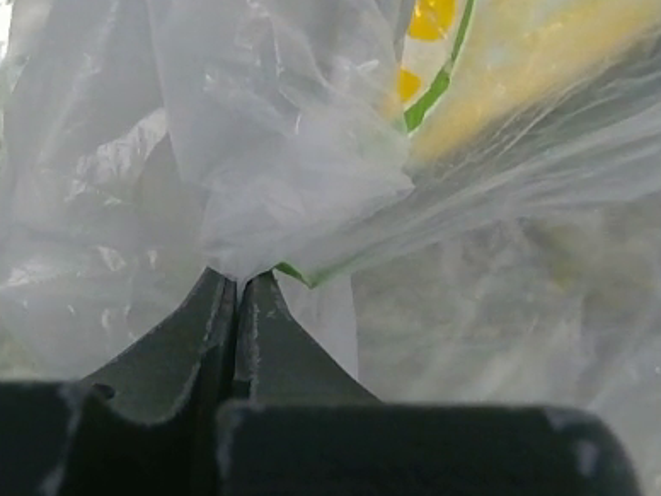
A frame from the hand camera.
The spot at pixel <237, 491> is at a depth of 3 cm.
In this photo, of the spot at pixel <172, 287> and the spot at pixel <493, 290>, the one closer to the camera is the spot at pixel <172, 287>.
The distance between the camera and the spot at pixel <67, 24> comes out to 21 cm.
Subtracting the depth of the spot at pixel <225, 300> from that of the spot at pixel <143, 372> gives -3 cm.
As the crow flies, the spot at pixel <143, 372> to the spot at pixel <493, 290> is 22 cm.
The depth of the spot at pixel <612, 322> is 31 cm.
